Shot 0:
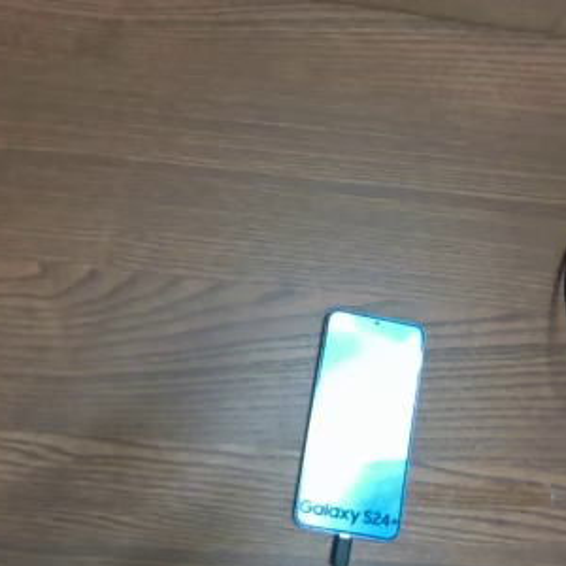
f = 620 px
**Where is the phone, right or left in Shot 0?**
Right

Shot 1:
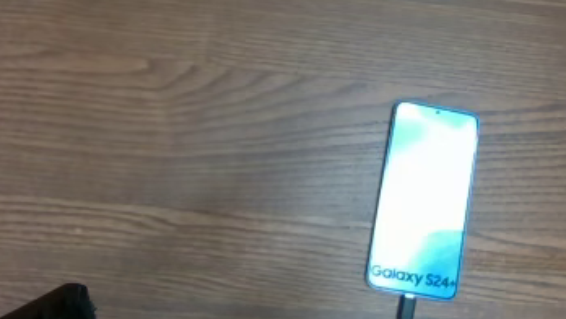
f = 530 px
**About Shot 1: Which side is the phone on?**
Right

